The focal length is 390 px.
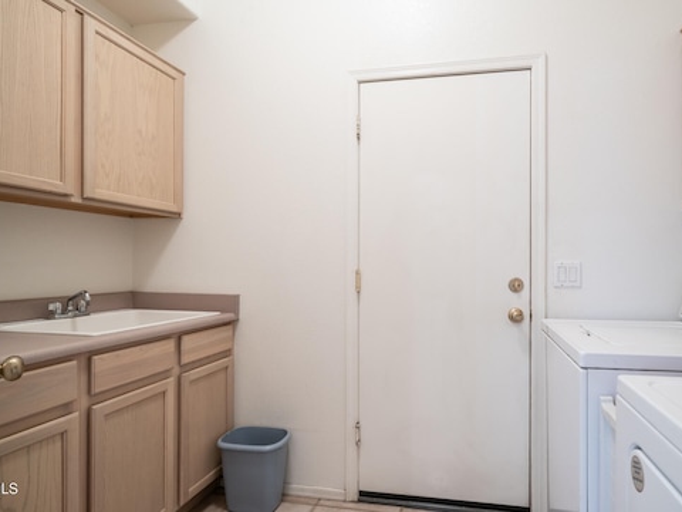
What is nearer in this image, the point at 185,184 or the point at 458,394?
the point at 458,394

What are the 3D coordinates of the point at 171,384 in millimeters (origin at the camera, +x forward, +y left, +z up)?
(1742, 700, -540)

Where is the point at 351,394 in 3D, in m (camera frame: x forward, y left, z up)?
(1.94, -0.06, -0.68)

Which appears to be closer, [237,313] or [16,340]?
[16,340]

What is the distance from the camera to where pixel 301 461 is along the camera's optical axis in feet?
6.61

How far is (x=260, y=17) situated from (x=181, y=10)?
408mm

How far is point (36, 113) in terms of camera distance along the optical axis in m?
1.54

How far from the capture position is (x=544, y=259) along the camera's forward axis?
169cm

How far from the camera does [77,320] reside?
6.37 feet

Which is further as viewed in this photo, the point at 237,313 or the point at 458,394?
the point at 237,313

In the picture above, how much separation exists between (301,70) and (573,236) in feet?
5.09

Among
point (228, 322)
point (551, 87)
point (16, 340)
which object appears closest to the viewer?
point (16, 340)

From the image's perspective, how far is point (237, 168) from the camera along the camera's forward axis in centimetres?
215

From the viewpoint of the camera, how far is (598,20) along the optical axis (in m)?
1.63

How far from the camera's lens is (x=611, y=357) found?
3.36ft

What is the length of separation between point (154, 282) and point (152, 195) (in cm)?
51

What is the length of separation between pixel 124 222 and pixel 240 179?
0.70 m

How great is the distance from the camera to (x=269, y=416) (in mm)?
2071

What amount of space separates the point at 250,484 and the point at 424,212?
1.49 m

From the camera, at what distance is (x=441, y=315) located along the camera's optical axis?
1822 millimetres

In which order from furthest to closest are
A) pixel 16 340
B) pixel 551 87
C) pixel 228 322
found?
pixel 228 322
pixel 551 87
pixel 16 340

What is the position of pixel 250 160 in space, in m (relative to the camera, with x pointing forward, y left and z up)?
(2.13, 0.46, 0.50)

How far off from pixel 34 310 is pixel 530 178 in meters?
2.24
